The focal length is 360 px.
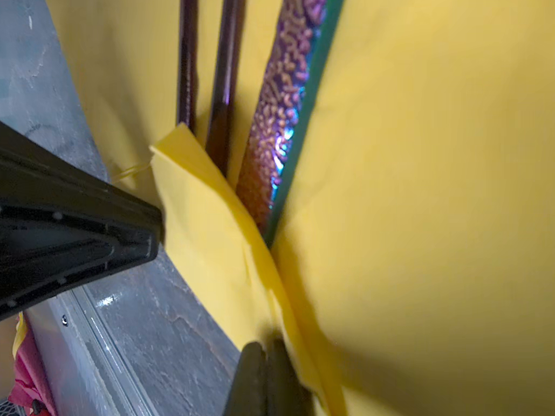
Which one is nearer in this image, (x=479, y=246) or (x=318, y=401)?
(x=479, y=246)

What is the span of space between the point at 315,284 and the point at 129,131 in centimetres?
9.2

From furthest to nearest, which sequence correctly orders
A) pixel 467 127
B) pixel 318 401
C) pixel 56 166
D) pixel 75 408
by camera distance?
pixel 75 408, pixel 56 166, pixel 318 401, pixel 467 127

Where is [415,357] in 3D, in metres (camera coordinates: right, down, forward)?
(0.025, 0.025, 0.071)

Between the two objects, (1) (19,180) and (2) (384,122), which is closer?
(2) (384,122)

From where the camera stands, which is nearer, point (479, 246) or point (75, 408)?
point (479, 246)

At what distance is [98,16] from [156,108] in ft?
0.158

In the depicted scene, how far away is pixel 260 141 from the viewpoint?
79 millimetres

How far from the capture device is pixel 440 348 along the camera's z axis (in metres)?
0.067

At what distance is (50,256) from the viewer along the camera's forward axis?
0.406 ft

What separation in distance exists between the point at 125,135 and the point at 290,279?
0.291 feet

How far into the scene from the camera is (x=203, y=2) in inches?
3.27

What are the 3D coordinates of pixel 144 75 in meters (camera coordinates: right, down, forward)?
(-0.044, -0.041, 0.114)

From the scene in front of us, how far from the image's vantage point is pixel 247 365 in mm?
87

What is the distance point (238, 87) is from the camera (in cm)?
8.3

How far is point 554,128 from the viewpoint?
45mm

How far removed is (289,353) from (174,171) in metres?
0.054

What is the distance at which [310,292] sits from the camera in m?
0.086

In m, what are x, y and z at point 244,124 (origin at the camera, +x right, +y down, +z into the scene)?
(-0.008, -0.019, 0.085)

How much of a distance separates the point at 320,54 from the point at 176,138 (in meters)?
0.053

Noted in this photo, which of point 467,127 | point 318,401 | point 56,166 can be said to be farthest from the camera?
point 56,166

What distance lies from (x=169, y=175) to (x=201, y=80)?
0.100 feet

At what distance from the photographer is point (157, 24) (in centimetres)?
10.1
